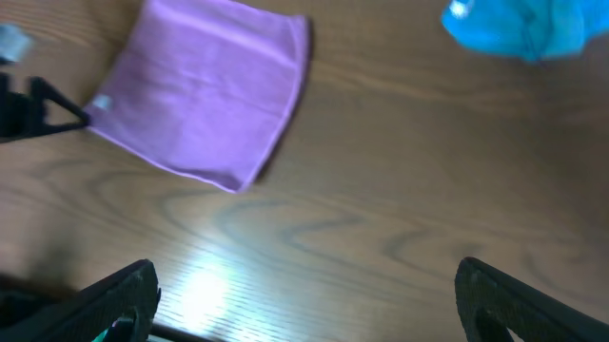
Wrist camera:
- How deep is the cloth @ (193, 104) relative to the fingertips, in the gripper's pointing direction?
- 39.0cm
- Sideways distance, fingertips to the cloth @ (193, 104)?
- 16.5cm left
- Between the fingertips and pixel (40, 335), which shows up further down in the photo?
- pixel (40, 335)
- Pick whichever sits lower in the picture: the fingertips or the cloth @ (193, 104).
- the fingertips
